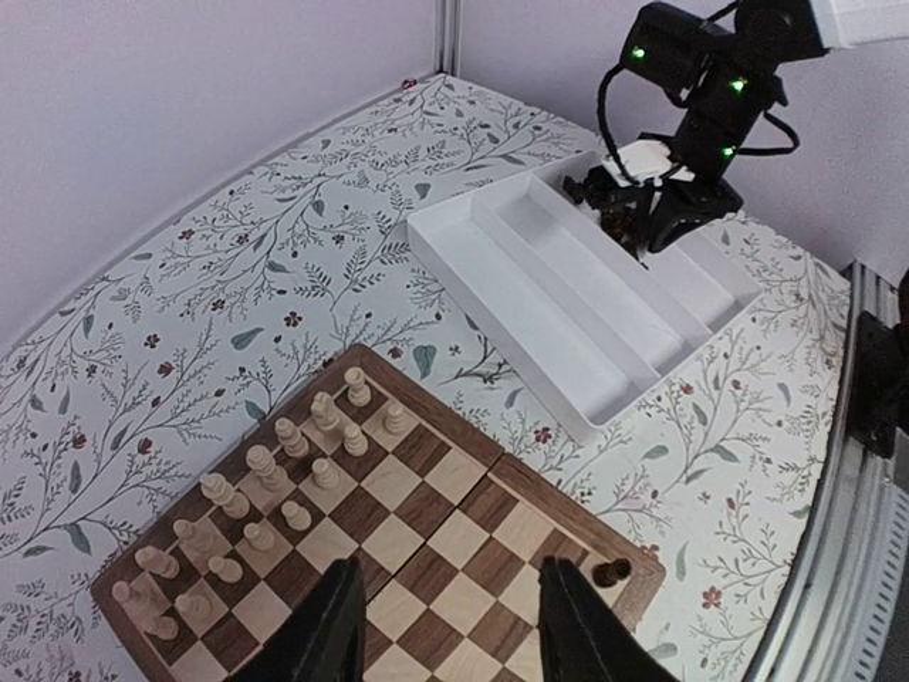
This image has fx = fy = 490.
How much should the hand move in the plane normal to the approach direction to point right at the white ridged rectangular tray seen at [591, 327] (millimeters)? It's 120 mm right and 82 mm down in the gripper's frame.
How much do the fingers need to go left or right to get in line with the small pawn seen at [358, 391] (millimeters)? Just about 67 mm left.
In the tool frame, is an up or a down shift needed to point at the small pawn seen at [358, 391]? To aim directly at the small pawn seen at [358, 391], the end effector must shift, in its own frame, down.
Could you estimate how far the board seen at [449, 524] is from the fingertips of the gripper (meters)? Roughly 0.212 m.
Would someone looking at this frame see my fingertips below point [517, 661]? No.
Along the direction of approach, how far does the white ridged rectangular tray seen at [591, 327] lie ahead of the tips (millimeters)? 309 mm.
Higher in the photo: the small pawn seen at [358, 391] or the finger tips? The small pawn seen at [358, 391] is higher in the photo.
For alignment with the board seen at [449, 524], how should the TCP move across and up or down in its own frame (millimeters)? The in-plane displacement from the gripper axis to the board seen at [449, 524] amounts to 2 mm left and 149 mm down.
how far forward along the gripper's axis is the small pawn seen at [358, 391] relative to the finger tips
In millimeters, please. 225 mm or so.
